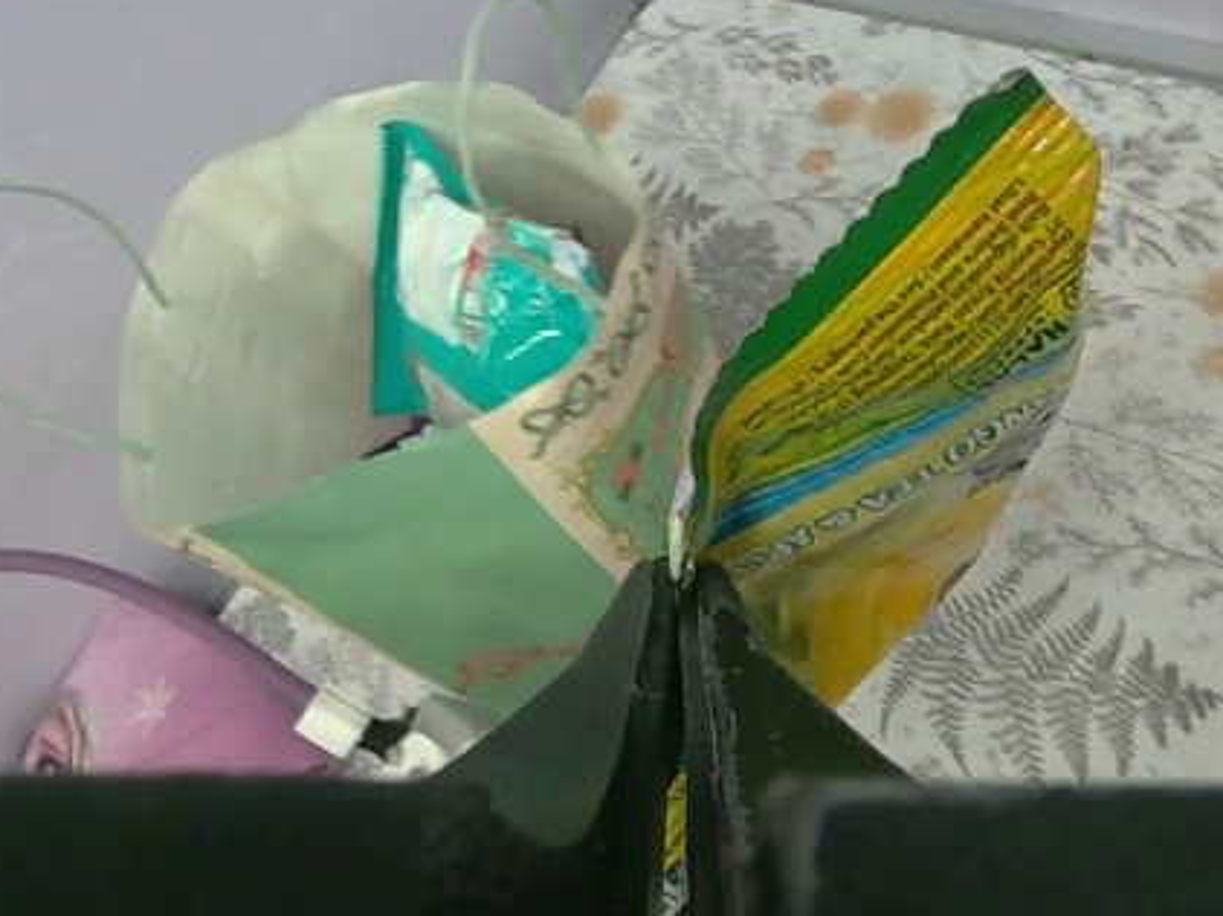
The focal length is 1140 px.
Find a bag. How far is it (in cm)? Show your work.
Position in the image: (473, 546)
Endpoints: (124, 491), (682, 288)
Size in pixels = √((682 - 124)² + (491 - 288)²) = 594 px
Physical size ≈ 21.5 cm
Distance = focal length · physical size / size in pixels = 1140 · 21.5 / 594 = 41.3 cm
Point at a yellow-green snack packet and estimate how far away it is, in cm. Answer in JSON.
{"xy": [870, 427], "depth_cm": 13.5}
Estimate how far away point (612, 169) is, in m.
0.383
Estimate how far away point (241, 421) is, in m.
0.470
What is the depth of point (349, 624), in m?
0.424
